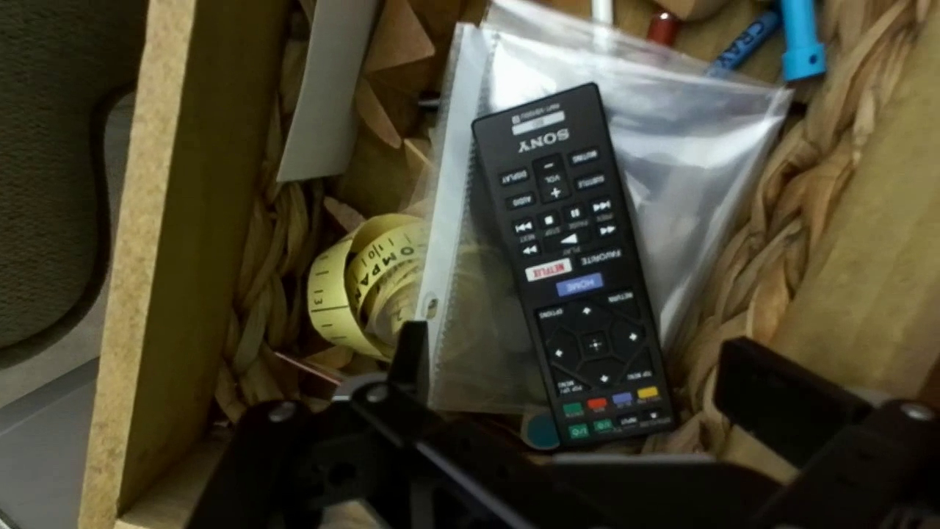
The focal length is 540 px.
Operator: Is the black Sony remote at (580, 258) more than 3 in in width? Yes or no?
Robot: No.
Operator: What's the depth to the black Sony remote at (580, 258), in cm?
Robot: 18.6 cm.
